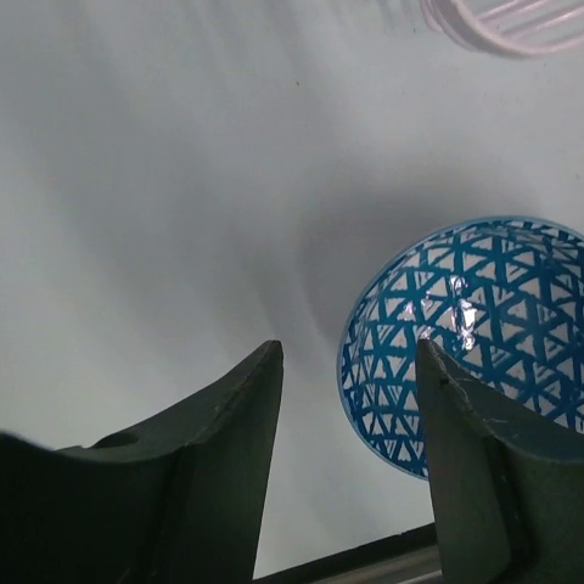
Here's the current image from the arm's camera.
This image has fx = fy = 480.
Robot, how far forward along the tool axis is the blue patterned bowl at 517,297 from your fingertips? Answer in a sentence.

The gripper's remaining advance to be level with the blue patterned bowl at 517,297 is 47 mm.

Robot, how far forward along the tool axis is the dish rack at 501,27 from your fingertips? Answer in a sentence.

The gripper's remaining advance to be level with the dish rack at 501,27 is 124 mm.

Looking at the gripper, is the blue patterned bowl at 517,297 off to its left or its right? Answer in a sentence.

Relative to the end effector, the blue patterned bowl at 517,297 falls on the right.

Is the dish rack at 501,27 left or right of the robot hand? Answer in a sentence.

To grasp the dish rack at 501,27, the jaws have to slide right.

